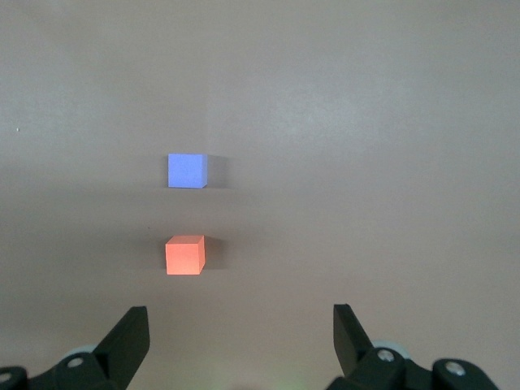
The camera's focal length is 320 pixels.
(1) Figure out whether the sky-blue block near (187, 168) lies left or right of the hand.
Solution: left
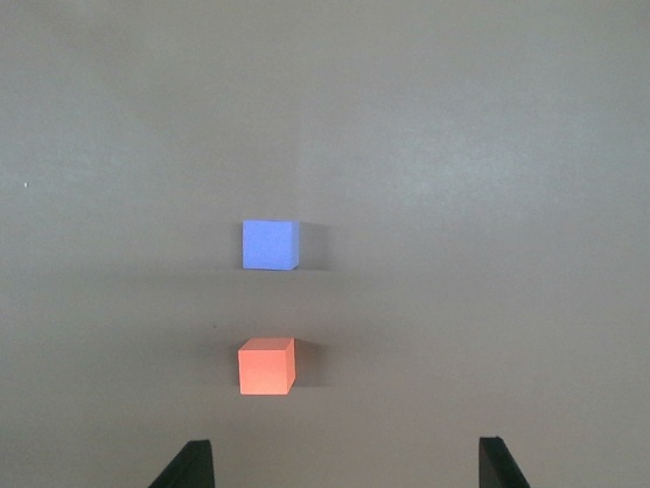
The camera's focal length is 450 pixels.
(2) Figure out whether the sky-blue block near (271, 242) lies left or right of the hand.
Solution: left
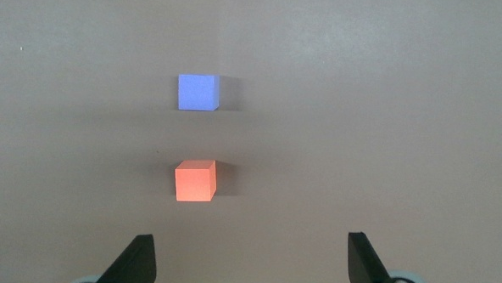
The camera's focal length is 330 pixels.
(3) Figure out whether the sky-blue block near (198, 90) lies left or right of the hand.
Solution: left
